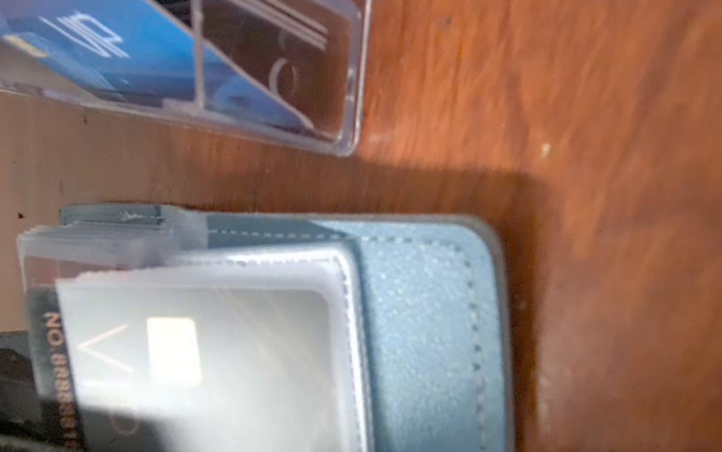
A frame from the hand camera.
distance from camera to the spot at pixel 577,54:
0.07 metres
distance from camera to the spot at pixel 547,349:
0.08 metres
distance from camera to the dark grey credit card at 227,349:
0.10 metres
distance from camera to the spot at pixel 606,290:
0.07 metres
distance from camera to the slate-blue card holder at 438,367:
0.08 metres
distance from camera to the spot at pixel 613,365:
0.07 metres
